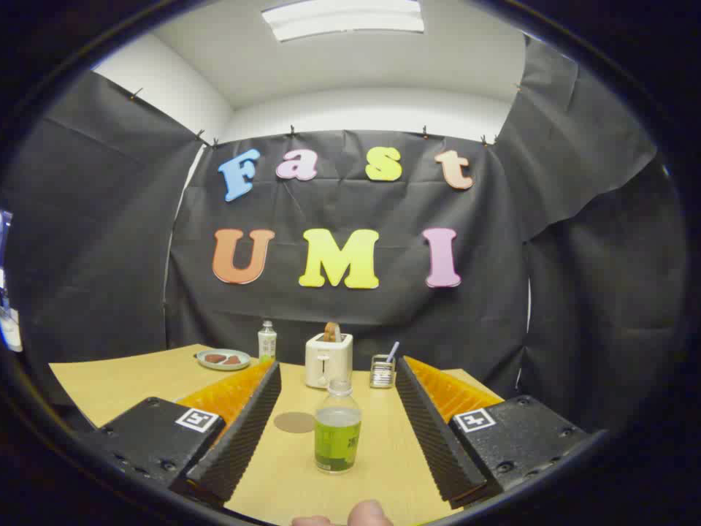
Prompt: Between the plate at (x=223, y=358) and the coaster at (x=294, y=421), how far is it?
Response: 18.4 inches.

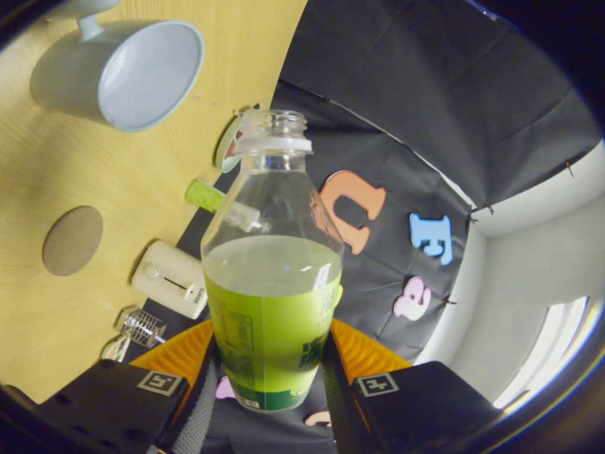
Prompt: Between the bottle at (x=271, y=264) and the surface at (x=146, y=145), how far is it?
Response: 12.7 inches.

